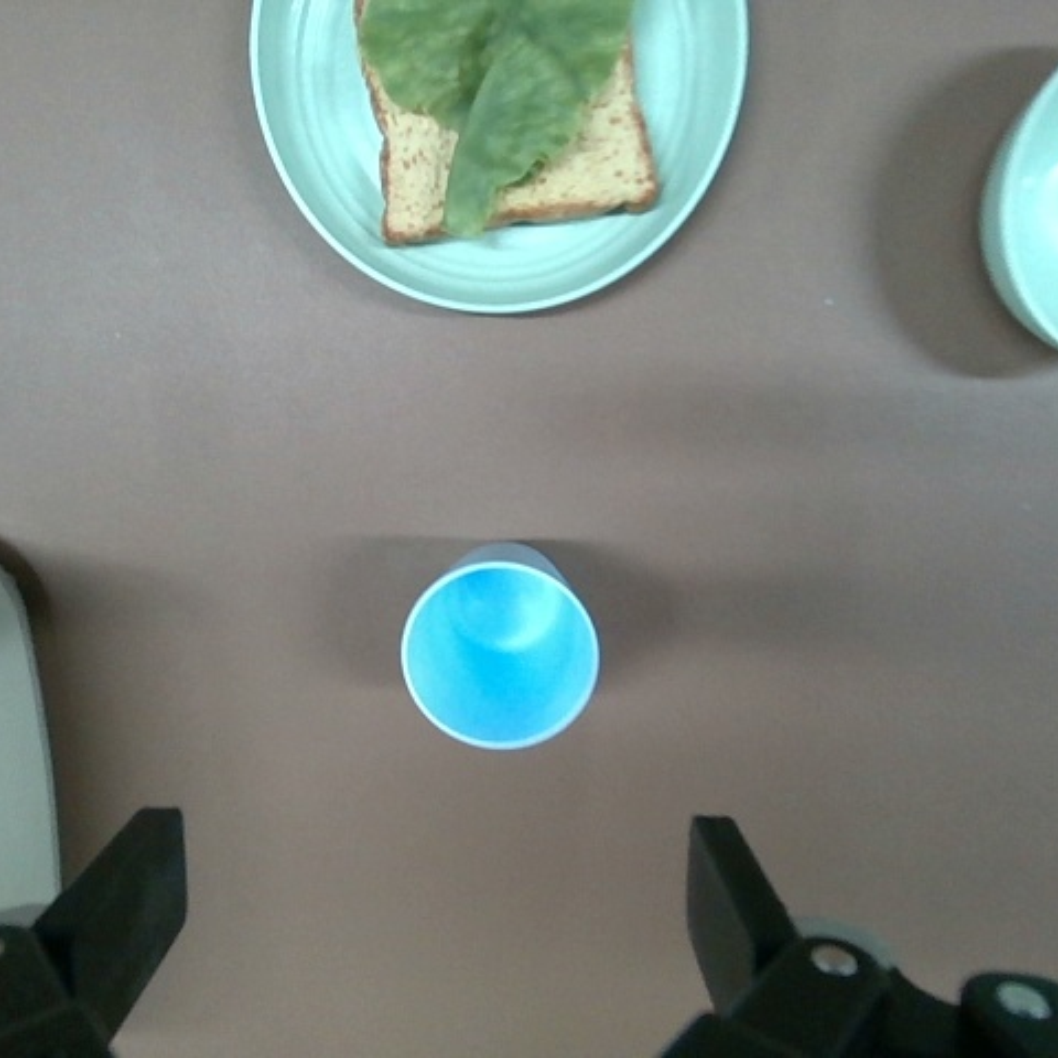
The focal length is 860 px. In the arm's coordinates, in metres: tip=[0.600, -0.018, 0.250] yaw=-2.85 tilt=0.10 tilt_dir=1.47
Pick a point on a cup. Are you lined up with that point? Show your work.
Cup: pixel (497, 638)
Where the gripper would land: (490, 575)
Gap right in the image ≈ 0.002 m
Gap up in the image ≈ -0.031 m
Image right, in the arm's axes = (cos(yaw), sin(yaw)) = (cos(-2.85), sin(-2.85)) = (-0.958, -0.287)
Image up, in the arm's axes = (-sin(yaw), cos(yaw)) = (0.287, -0.958)
Move = gap right × image right + gap up × image up = 0.002 × (-0.958, -0.287) + (-0.031) × (0.287, -0.958) = (-0.011, 0.029) m
New position = tip + move = (0.600, -0.018) + (-0.011, 0.029) = (0.589, 0.011) m
Distance to move = √((-0.011)² + 0.029²) = 0.031 m
Lined up (within 0.02 m)? 0.031 ≥ 0.02, so no
